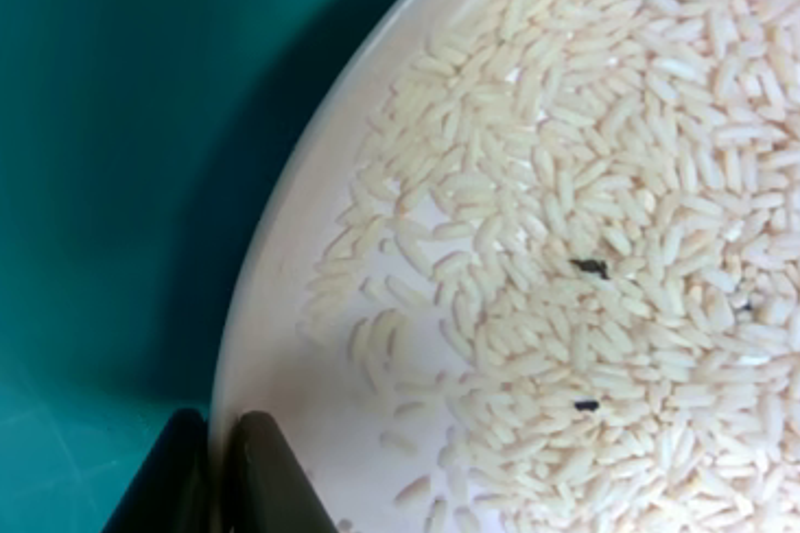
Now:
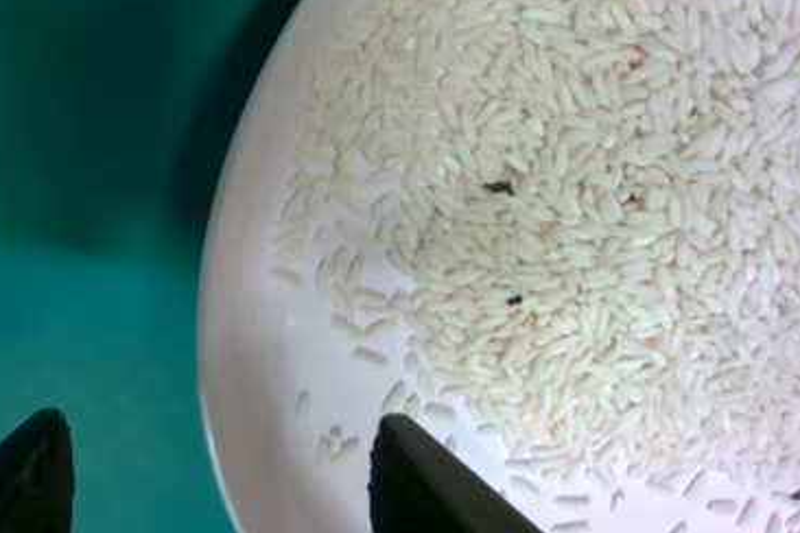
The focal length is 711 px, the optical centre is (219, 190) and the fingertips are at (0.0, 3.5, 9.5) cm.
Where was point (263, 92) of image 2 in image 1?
[339, 98]
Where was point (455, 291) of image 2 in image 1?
[514, 382]
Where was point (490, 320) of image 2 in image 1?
[550, 423]
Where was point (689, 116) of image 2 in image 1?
out of view
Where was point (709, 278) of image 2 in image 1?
out of view
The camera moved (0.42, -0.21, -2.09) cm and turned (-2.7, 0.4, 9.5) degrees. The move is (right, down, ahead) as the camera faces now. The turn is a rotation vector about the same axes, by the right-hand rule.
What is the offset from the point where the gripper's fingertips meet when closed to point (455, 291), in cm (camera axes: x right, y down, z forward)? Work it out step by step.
Same point in image 1: (514, 382)
Lens distortion: small
With the camera's turn undone = (514, 382) rotated by (2.7, -0.4, -9.5) degrees = (530, 296)
Shift in x = 530 − 455 = 75 px
Pixels from centre = 530 − 219 = 311 px
Depth = (focal length × move right − pixels from centre × move ahead) ÷ shift = (711 × 0.42 − 311 × (-2.09)) ÷ 75 = (298.62 − (-649.99)) ÷ 75 = 948.61 ÷ 75 = 12.6 cm
Right of the camera = (x − centre x) × depth ÷ focal length = (455 − 219) × 12.6 ÷ 711 = 4.2 cm
Down from the camera = (y − centre y) × depth ÷ focal length = (291 − 190) × 12.6 ÷ 711 = 1.8 cm
Offset = (right, down, depth) − fingertips = (4.2, 1.8, 12.6) − (0.0, 3.5, 9.5) = (4.2, -1.7, 3.1) cm
Between the fingers? no
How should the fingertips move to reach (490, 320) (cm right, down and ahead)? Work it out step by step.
Same point in image 1: (550, 423)
Lens distortion: small
With the camera's turn undone = (550, 423) rotated by (2.7, -0.4, -9.5) degrees = (571, 330)
Shift in x = 571 − 490 = 81 px
Pixels from centre = 571 − 219 = 352 px
Depth = (focal length × move right − pixels from centre × move ahead) ÷ shift = (711 × 0.42 − 352 × (-2.09)) ÷ 81 = (298.62 − (-735.68)) ÷ 81 = 1034.3 ÷ 81 = 12.8 cm
Right of the camera = (x − centre x) × depth ÷ focal length = (490 − 219) × 12.8 ÷ 711 = 4.9 cm
Down from the camera = (y − centre y) × depth ÷ focal length = (320 − 190) × 12.8 ÷ 711 = 2.3 cm
Offset = (right, down, depth) − fingertips = (4.9, 2.3, 12.8) − (0.0, 3.5, 9.5) = (4.9, -1.2, 3.3) cm
Between the fingers? no
